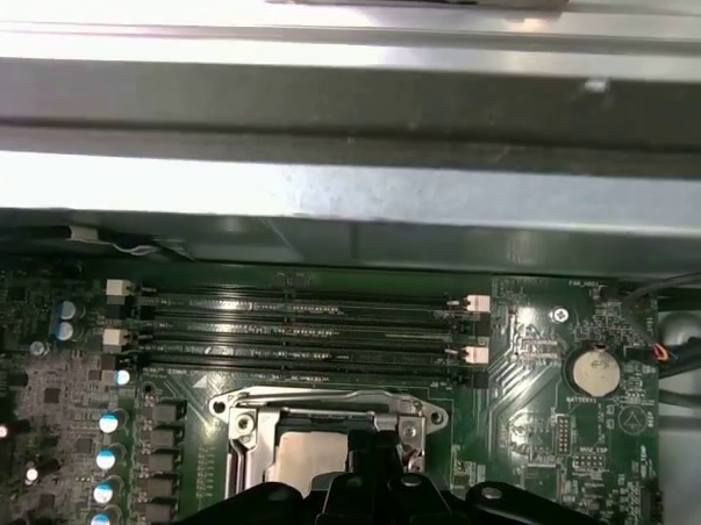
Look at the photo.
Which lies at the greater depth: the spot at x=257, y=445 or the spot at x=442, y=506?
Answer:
spot at x=257, y=445
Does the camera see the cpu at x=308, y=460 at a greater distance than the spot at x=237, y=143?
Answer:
Yes.
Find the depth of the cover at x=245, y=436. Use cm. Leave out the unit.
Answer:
19.3
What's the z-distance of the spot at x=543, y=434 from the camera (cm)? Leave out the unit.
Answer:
19.6
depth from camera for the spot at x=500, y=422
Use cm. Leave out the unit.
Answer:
19.7
